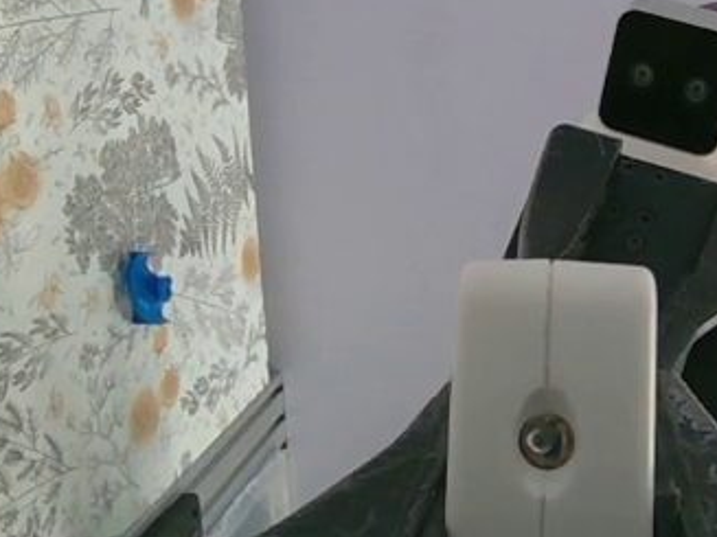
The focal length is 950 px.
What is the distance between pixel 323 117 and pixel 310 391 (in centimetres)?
26.5

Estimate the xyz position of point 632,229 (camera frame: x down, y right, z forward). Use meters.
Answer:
(-0.012, 0.080, 0.267)

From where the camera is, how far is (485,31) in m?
0.820

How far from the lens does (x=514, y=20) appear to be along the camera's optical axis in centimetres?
81.1

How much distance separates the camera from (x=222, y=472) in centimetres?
81.2

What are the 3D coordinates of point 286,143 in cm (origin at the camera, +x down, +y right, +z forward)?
(-11.3, -6.0, 88.8)

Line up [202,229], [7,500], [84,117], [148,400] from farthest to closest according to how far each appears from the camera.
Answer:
[202,229] > [148,400] > [84,117] > [7,500]

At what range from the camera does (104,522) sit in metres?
0.643

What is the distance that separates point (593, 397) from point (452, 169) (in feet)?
2.541

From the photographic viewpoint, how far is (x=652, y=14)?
27.9cm

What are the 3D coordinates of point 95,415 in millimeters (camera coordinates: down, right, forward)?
(90, -155, 630)

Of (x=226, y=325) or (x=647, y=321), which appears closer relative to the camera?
(x=647, y=321)

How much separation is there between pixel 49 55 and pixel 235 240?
0.931 ft

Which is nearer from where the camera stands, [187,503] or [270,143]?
[187,503]

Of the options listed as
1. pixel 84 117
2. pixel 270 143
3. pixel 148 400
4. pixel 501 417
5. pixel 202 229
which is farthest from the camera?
pixel 270 143

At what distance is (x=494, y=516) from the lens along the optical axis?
92mm

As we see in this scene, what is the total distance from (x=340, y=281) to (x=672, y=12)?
0.647m

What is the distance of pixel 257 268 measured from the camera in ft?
2.911

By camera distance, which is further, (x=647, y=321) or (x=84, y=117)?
(x=84, y=117)

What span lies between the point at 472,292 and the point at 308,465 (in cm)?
89.6

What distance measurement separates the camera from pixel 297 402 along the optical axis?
3.134ft

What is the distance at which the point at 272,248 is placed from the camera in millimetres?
917
